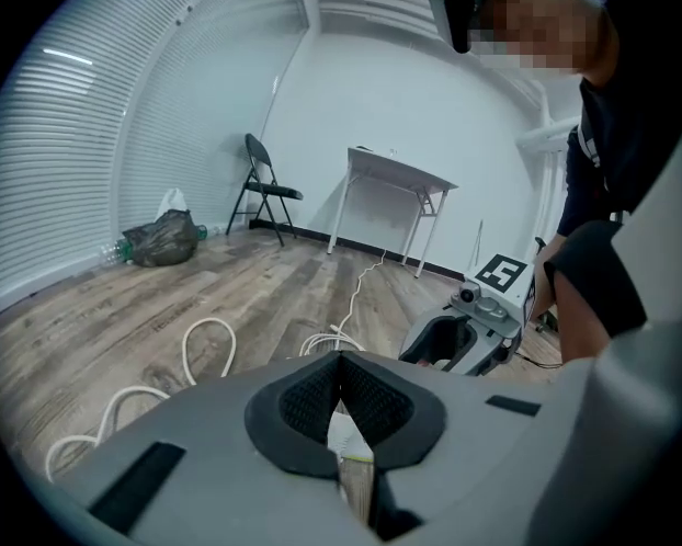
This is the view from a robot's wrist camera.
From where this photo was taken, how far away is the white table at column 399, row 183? 1.37 m
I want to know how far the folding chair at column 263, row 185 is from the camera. 1.03 m
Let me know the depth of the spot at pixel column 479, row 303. 0.17 m
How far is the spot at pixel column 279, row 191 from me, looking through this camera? 1.05 m
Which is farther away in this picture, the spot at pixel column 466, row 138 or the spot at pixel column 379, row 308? the spot at pixel column 466, row 138
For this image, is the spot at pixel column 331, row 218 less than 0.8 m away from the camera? no
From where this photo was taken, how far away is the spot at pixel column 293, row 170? 1.43 m
